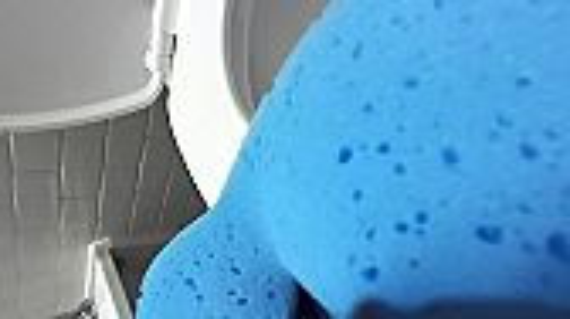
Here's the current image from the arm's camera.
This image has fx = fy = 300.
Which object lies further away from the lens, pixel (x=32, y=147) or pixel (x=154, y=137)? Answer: It's pixel (x=154, y=137).
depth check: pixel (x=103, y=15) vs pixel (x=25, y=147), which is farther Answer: Pixel (x=25, y=147) is the farther one.
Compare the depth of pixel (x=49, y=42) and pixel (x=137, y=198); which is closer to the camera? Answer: It's pixel (x=49, y=42).
